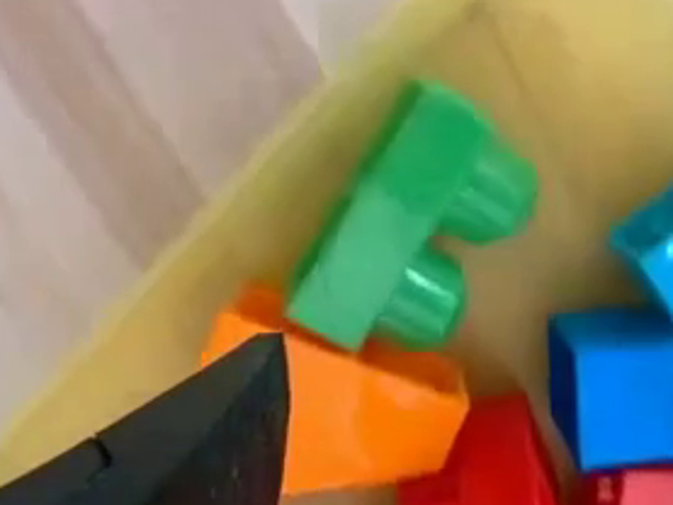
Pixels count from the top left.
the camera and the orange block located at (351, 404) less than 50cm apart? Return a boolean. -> true
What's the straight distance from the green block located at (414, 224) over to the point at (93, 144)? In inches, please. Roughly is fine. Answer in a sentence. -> The vector from the green block located at (414, 224) to the point at (93, 144) has a length of 4in.
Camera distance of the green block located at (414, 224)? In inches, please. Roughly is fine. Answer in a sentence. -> Seen from the camera, the green block located at (414, 224) lies at a depth of 7in.
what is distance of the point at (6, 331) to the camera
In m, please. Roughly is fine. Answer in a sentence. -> From where the picture was taken, the point at (6, 331) is about 0.23m away.
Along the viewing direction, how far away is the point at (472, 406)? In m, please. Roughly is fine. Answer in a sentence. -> The distance from the camera to the point at (472, 406) is 0.22m.
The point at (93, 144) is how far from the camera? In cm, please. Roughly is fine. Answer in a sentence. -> The distance between the lens and the point at (93, 144) is 21cm.
